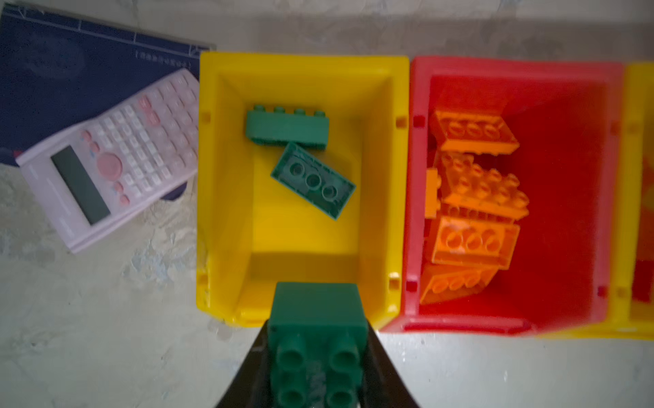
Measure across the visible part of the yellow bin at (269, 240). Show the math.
True size ≈ 12.2 cm
Edges: (198, 188), (405, 193)
Size in pixels = √((405 − 198)² + (193 − 188)²) = 207 px
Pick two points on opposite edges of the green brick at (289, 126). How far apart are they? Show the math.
True size ≈ 6.3 cm
Edges: (245, 123), (328, 130)
Size in pixels = √((328 − 245)² + (130 − 123)²) = 83 px
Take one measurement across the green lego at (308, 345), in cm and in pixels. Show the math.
True size ≈ 3.2 cm
Edges: (268, 345), (366, 345)
Size in pixels = 366 − 268 = 98 px
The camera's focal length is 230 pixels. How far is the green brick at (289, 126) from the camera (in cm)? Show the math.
Distance = focal length × true size ÷ size in pixels = 230 × 6.3 ÷ 83 = 17.5 cm
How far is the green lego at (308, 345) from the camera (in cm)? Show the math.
Distance = focal length × true size ÷ size in pixels = 230 × 3.2 ÷ 98 = 7.5 cm
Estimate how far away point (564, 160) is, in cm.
15.3
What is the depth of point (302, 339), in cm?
7.3
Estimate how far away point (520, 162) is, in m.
0.185
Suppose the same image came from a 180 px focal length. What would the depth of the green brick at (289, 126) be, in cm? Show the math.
Distance = focal length × true size ÷ size in pixels = 180 × 6.3 ÷ 83 = 13.7 cm
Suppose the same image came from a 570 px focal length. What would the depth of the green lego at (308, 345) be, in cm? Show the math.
Distance = focal length × true size ÷ size in pixels = 570 × 3.2 ÷ 98 = 18.6 cm
